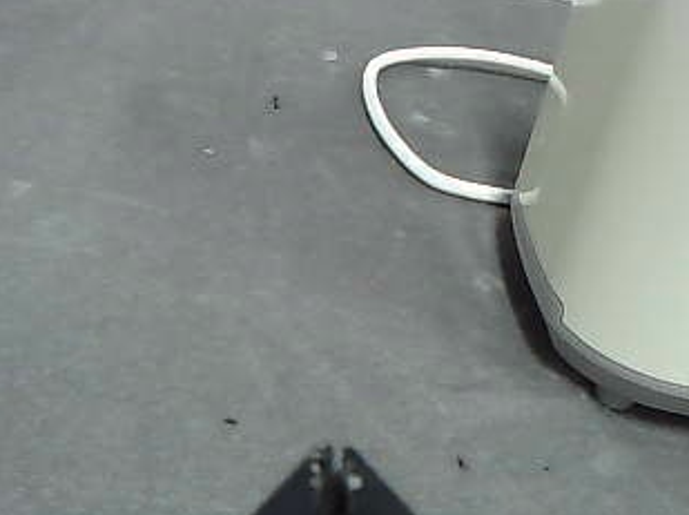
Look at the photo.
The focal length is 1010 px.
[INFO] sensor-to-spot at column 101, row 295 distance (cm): 36
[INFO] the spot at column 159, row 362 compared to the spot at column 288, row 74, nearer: spot at column 159, row 362
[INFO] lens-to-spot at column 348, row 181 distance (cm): 46
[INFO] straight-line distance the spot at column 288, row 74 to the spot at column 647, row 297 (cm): 29
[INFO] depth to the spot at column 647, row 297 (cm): 32
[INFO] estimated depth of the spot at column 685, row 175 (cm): 30
